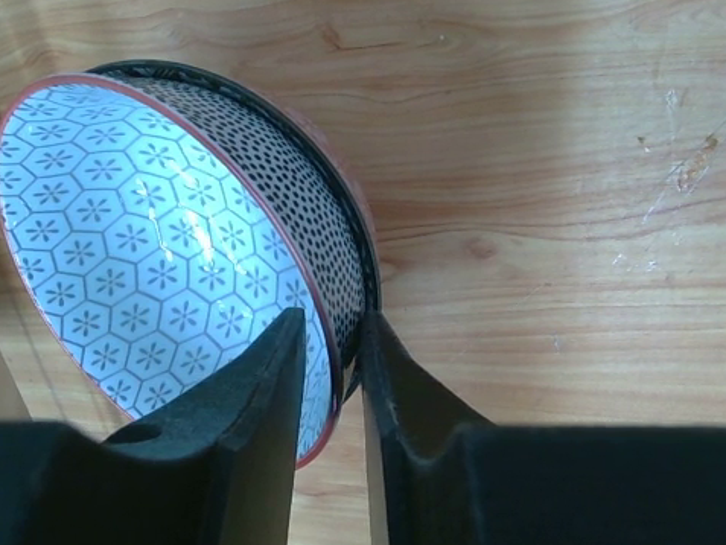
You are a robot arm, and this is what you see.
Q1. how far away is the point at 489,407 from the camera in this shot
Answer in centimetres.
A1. 22.6

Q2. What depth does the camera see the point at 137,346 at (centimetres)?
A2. 19.3

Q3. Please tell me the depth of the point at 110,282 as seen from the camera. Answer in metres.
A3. 0.189

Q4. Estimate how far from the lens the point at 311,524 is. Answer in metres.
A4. 0.287

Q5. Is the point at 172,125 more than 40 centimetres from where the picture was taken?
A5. No.

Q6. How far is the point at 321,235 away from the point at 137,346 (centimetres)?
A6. 9.9

